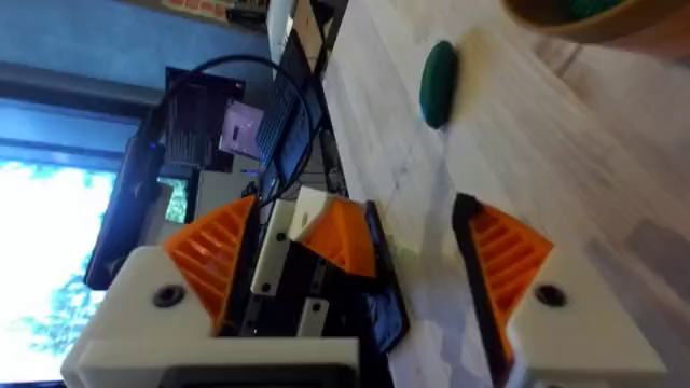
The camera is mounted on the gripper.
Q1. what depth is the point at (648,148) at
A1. Around 22.8 cm.

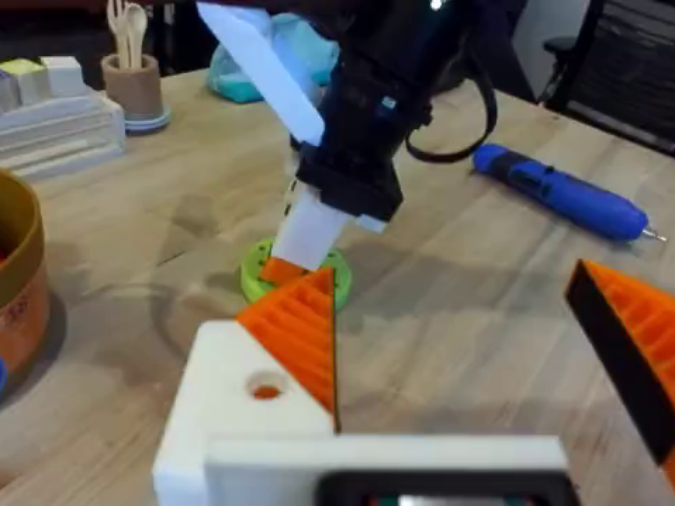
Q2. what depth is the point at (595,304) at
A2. Around 15.3 cm.

